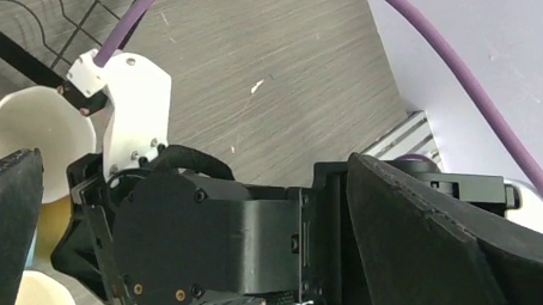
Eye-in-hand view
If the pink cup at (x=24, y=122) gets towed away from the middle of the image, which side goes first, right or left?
Left.
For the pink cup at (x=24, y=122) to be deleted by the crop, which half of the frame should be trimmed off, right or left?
Left.
